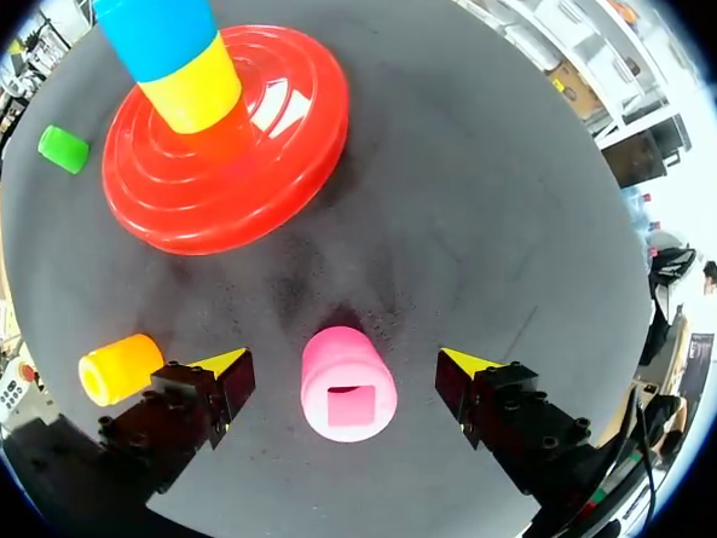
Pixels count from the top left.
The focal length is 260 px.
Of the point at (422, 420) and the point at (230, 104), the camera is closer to the point at (230, 104).
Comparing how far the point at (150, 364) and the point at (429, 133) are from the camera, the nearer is the point at (150, 364).
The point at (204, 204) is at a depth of 10 centimeters.
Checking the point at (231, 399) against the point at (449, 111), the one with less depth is the point at (231, 399).
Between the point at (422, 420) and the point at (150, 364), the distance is 17 centimeters.
